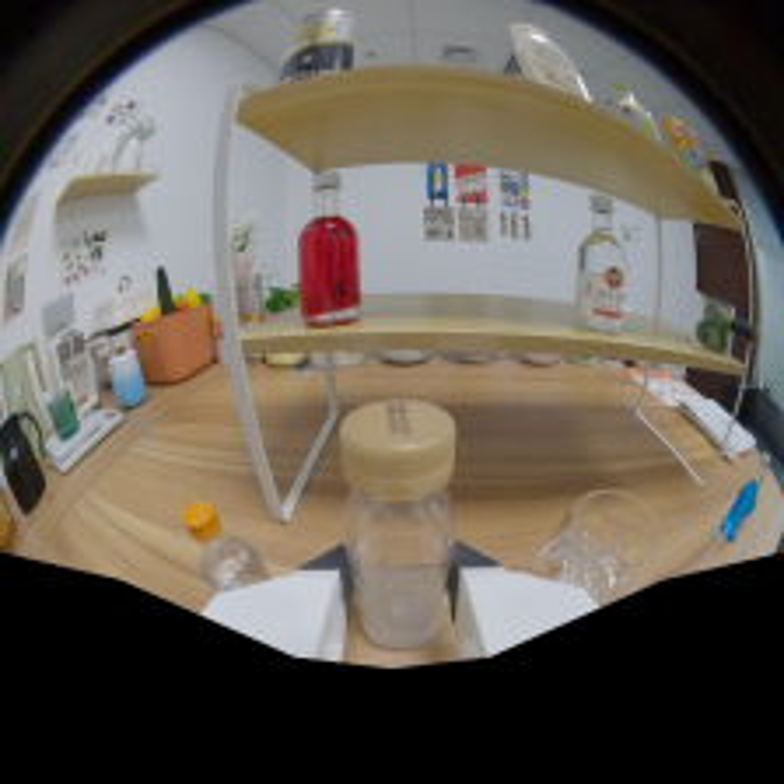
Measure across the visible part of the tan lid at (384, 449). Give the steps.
True size ≈ 3.2 cm
Edges: (341, 449), (453, 449)
Size in pixels = 453 - 341 = 112 px
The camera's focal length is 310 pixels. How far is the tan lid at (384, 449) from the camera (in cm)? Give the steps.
Distance from the camera = focal length × true size / size in pixels = 310 × 3.2 / 112 = 8.9 cm
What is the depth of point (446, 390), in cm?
48.2
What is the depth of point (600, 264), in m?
0.147
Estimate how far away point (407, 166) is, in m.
1.561
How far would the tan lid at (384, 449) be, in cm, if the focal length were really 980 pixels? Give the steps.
Distance from the camera = focal length × true size / size in pixels = 980 × 3.2 / 112 = 28.0 cm
